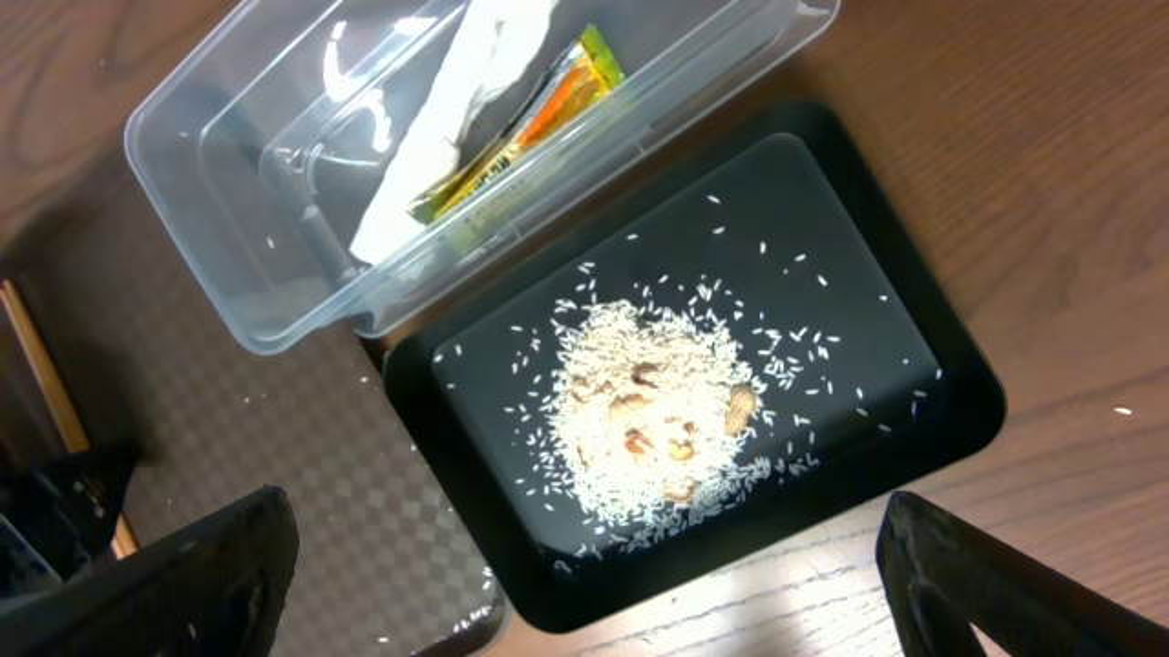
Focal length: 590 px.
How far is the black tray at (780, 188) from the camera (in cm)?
31.9
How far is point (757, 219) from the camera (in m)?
0.310
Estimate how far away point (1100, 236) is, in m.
0.274
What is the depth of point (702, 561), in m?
0.327
